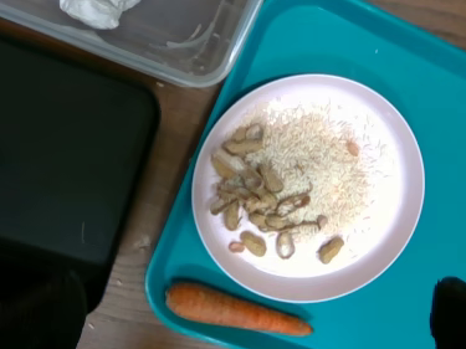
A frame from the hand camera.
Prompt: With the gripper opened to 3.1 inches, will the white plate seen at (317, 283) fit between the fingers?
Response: No.

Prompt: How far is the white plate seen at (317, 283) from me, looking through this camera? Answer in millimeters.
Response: 343

